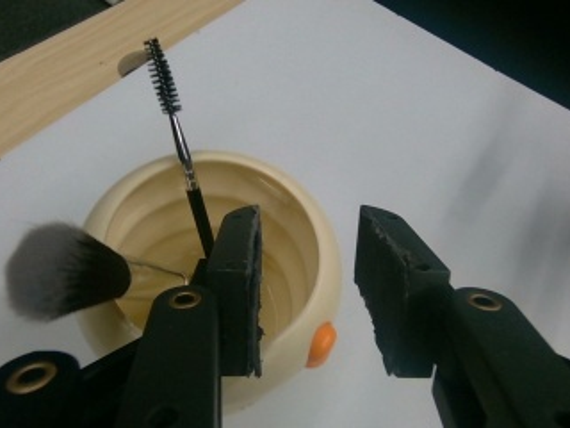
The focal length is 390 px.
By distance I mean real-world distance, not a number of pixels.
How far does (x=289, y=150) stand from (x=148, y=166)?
162mm

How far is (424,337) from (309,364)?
0.070 meters

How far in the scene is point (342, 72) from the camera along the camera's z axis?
0.365 meters

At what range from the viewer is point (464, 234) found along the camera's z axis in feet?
0.978

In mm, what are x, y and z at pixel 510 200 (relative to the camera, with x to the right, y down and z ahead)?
(189, -11, 327)

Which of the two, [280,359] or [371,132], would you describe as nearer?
[280,359]

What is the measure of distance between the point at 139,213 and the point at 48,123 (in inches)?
7.54

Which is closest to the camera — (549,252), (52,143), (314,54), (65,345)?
(65,345)

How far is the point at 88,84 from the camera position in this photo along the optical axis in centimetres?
32.3

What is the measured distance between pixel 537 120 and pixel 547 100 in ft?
0.133

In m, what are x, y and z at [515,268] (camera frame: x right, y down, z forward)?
(0.173, 0.041, 0.292)

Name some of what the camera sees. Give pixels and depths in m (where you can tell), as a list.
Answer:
- fluffy grey-tipped brush (65,271): 0.093 m
- thin black spoolie wand (177,145)

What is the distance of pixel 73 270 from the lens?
0.310ft

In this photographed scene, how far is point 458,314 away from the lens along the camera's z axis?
6.8 cm

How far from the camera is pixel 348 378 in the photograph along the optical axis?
0.224 meters

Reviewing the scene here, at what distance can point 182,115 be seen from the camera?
299 millimetres

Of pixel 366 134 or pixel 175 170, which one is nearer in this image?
pixel 175 170

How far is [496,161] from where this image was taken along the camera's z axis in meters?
0.347
